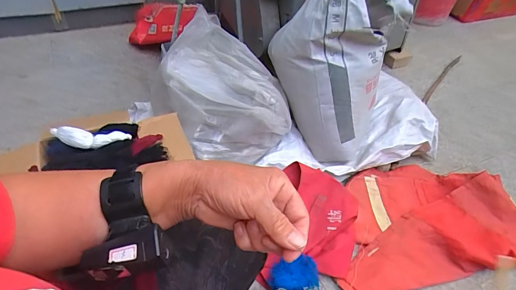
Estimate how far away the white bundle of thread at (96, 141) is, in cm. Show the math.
Endpoints: (49, 131), (131, 139)
Actual size ≈ 17.4 cm
Size in pixels = √((131 − 49)² + (139 − 131)²) = 82 px
Focal length ≈ 340 px
Depth = focal length × actual size ÷ size in pixels = 340 × 17.4 ÷ 82 = 72.1 cm
